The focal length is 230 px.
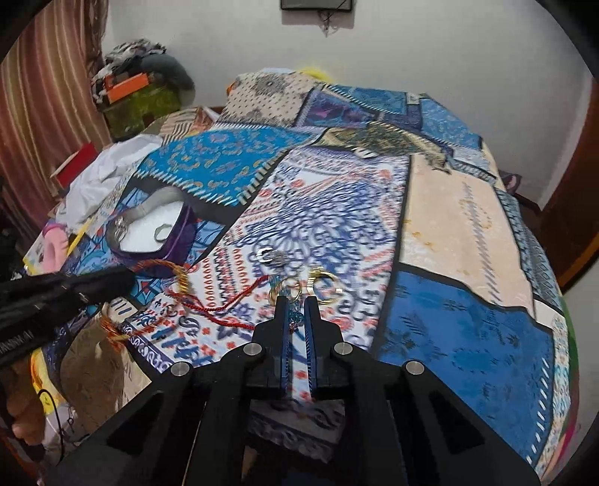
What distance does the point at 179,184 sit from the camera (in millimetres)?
267

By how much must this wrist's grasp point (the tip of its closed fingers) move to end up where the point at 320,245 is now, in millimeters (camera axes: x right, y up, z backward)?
(19, 38, -31)

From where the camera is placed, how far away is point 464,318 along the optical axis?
11.5 centimetres

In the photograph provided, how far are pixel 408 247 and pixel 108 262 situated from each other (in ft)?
0.974

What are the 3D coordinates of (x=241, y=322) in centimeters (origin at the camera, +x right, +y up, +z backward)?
(-2.8, -4.2, -12.3)

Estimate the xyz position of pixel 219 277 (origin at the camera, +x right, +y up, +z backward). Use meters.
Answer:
(-0.048, -0.020, -0.148)

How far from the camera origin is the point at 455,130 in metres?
0.479

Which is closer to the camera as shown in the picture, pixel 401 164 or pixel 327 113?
pixel 401 164

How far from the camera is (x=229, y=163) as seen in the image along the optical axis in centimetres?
29.7

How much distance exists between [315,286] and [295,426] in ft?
0.277

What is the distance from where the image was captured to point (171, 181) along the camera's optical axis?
0.269 meters

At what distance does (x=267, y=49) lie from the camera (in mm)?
1025

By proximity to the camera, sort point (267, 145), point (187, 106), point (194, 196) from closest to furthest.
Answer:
point (194, 196)
point (267, 145)
point (187, 106)

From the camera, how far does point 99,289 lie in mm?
96

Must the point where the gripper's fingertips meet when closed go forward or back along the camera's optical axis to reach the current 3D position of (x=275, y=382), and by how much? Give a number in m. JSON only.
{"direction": "back", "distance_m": 0.066}

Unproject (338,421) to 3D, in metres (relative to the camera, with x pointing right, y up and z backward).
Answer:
(0.019, -0.072, -0.074)

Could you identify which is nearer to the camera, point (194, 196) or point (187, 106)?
point (194, 196)

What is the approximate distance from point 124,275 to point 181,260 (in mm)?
79

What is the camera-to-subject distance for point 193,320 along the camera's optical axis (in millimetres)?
120

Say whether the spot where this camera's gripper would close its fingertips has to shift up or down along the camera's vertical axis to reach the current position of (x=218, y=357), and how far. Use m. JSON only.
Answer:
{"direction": "down", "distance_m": 0.019}

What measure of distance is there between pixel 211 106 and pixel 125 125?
0.655m

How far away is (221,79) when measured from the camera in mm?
1230

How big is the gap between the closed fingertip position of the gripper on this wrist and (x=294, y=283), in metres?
0.020

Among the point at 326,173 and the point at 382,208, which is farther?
the point at 326,173

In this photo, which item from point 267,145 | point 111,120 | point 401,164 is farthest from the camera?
point 111,120

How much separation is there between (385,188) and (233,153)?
0.217 meters

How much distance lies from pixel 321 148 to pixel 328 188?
4.51 inches
